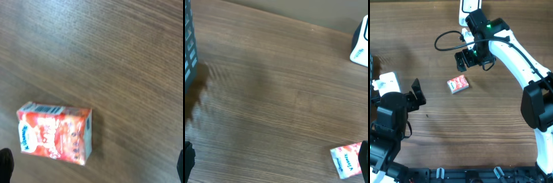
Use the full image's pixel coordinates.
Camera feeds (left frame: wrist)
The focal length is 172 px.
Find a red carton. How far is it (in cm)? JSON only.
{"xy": [55, 131], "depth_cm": 16.1}
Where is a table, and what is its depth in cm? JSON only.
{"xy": [181, 63], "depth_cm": 14.5}
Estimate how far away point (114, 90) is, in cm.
16.7
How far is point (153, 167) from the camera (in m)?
0.178
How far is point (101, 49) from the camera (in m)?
0.160
